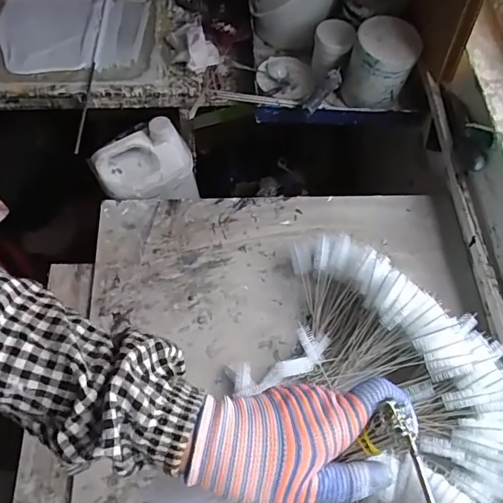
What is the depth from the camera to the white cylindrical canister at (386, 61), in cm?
83.5
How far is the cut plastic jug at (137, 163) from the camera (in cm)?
101.7
